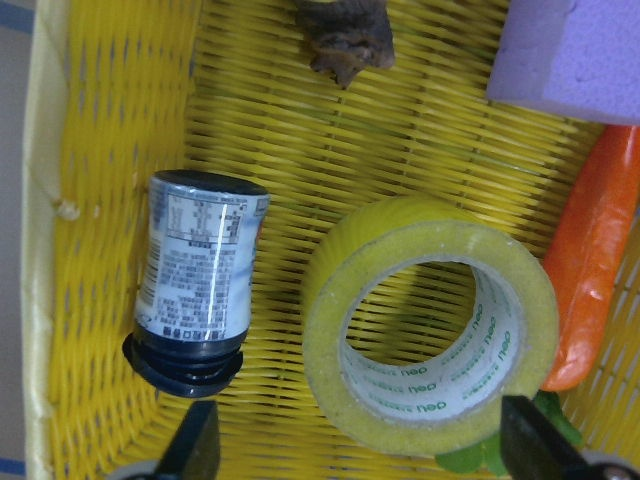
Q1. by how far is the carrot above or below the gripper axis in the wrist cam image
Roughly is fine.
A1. 5 cm up

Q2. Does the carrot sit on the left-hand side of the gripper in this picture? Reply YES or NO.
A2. NO

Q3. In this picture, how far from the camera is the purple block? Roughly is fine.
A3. 16 cm

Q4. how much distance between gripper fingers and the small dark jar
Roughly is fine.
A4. 8 cm

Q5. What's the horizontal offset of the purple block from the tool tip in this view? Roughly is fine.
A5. 8 cm to the right

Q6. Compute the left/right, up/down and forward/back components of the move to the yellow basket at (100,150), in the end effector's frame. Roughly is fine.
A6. 9 cm to the left / 9 cm up / 1 cm forward

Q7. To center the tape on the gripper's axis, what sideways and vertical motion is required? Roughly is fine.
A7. 3 cm to the right / 6 cm up

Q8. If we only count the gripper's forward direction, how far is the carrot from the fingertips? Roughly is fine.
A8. 7 cm

